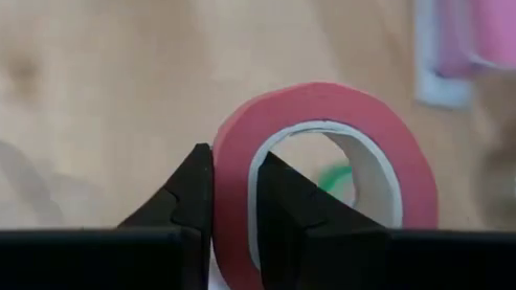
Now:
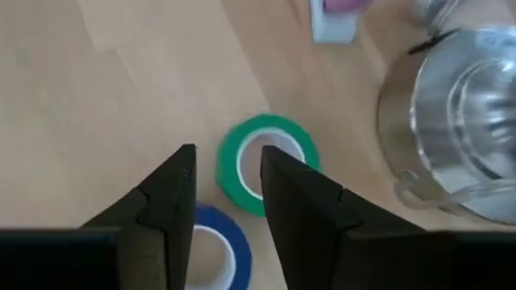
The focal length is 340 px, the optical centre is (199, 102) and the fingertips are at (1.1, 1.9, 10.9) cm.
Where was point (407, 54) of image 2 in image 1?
out of view
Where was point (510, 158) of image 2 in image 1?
out of view
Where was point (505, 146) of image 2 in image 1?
out of view
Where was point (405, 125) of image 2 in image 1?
[514, 195]
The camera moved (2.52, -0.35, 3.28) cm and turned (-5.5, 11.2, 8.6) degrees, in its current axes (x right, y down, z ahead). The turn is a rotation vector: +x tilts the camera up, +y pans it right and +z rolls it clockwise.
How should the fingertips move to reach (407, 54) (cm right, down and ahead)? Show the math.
In image 1: out of view, so can't triangulate
Depth by eye ~ 24.1 cm
Right of the camera ~ 14.9 cm
Down from the camera ~ -3.4 cm
From the fingertips = (right, down, depth) - fingertips = (14.9, -3.4, 24.1) - (1.1, 1.9, 10.9) = (13.8, -5.3, 13.2) cm
Between the fingers? no
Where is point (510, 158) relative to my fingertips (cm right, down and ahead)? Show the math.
In image 1: out of view, so can't triangulate
Depth by eye ~ 19.8 cm
Right of the camera ~ 18.3 cm
Down from the camera ~ 3.3 cm
From the fingertips = (right, down, depth) - fingertips = (18.3, 3.3, 19.8) - (1.1, 1.9, 10.9) = (17.2, 1.4, 8.9) cm
Between the fingers? no
